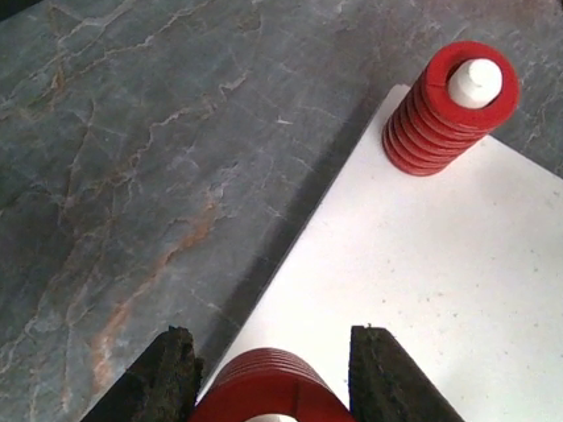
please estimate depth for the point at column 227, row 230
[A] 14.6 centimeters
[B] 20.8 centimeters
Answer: [B]
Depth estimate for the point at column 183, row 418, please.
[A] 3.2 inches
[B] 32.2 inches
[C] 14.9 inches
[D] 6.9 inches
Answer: [A]
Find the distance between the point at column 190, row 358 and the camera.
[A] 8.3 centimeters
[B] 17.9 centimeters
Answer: [A]
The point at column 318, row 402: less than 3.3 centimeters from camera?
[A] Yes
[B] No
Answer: [B]
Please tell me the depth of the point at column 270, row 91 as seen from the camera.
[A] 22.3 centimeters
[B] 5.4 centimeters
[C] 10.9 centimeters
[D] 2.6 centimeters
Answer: [A]
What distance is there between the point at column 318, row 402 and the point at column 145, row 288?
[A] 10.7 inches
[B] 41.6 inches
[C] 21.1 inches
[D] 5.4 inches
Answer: [D]
